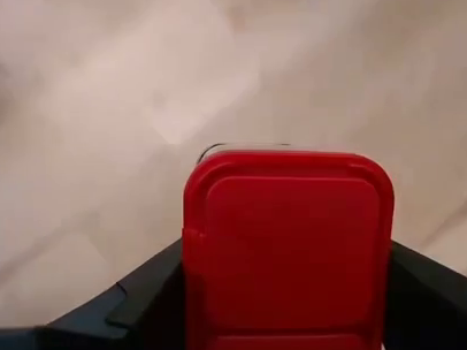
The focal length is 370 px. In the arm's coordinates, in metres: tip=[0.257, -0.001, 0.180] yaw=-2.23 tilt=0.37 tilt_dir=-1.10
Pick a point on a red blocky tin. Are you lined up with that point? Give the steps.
Red blocky tin: pixel (288, 229)
Going straight down, the gripper lands at: (273, 254)
Offset right in the image ~ -0.003 m
Offset up in the image ~ 0.010 m
Image right, in the arm's axes = (cos(yaw), sin(yaw)) = (cos(-2.23), sin(-2.23)) = (-0.612, -0.790)
Image up, in the arm's axes = (-sin(yaw), cos(yaw)) = (0.790, -0.612)
Move = offset right * image right + offset up * image up = -0.003 * (-0.612, -0.790) + 0.010 * (0.790, -0.612) = (0.010, -0.004) m
Target = tip + move = (0.257, -0.001) + (0.010, -0.004) = (0.267, -0.005) m
Distance to move = sqrt(0.010**2 + (-0.004)**2) = 0.011 m
Lined up (within 0.02 m)? 0.011 < 0.02, so yes
